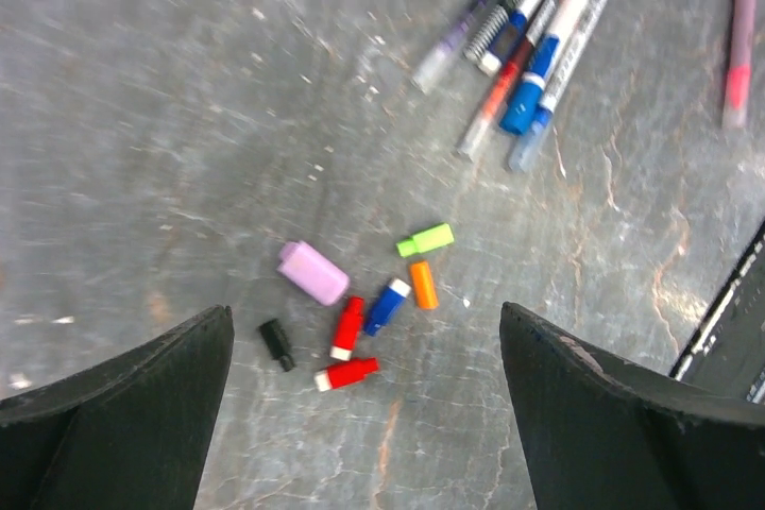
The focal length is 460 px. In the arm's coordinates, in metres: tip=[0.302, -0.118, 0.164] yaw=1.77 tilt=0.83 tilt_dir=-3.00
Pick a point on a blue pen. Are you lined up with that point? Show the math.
Blue pen: at (390, 302)
Spot straight below the gripper: (353, 271)
Error right in the picture ≈ 0.024 m
Error up in the picture ≈ -0.019 m
Picture right, in the arm's axes = (cos(yaw), sin(yaw)) = (cos(1.77), sin(1.77)) = (-0.198, 0.980)
Picture up, in the arm's axes = (-sin(yaw), cos(yaw)) = (-0.980, -0.198)
Move = error right × picture right + error up × picture up = 0.024 × (-0.198, 0.980) + (-0.019) × (-0.980, -0.198) = (0.014, 0.027) m
Target = tip + move = (0.302, -0.118) + (0.014, 0.027) = (0.316, -0.091) m
Distance to move = √(0.014² + 0.027²) = 0.030 m
Lined up (within 0.02 m)? 0.030 ≥ 0.02, so no
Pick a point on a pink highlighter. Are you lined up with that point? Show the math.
Pink highlighter: at (308, 270)
Spot straight below the gripper: (353, 271)
Error right in the picture ≈ -0.027 m
Error up in the picture ≈ 0.002 m
Picture right, in the arm's axes = (cos(yaw), sin(yaw)) = (cos(1.77), sin(1.77)) = (-0.198, 0.980)
Picture up, in the arm's axes = (-sin(yaw), cos(yaw)) = (-0.980, -0.198)
Move = error right × picture right + error up × picture up = -0.027 × (-0.198, 0.980) + 0.002 × (-0.980, -0.198) = (0.003, -0.027) m
Target = tip + move = (0.302, -0.118) + (0.003, -0.027) = (0.305, -0.145) m
Distance to move = √(0.003² + (-0.027)²) = 0.027 m
Lined up (within 0.02 m)? 0.027 ≥ 0.02, so no
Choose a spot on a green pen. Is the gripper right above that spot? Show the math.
Green pen: at (434, 238)
Spot straight below the gripper: (353, 271)
Error right in the picture ≈ 0.051 m
Error up in the picture ≈ 0.021 m
Picture right, in the arm's axes = (cos(yaw), sin(yaw)) = (cos(1.77), sin(1.77)) = (-0.198, 0.980)
Picture up, in the arm's axes = (-sin(yaw), cos(yaw)) = (-0.980, -0.198)
Move = error right × picture right + error up × picture up = 0.051 × (-0.198, 0.980) + 0.021 × (-0.980, -0.198) = (-0.031, 0.046) m
Target = tip + move = (0.302, -0.118) + (-0.031, 0.046) = (0.271, -0.072) m
Distance to move = √((-0.031)² + 0.046²) = 0.055 m
Lined up (within 0.02 m)? 0.055 ≥ 0.02, so no
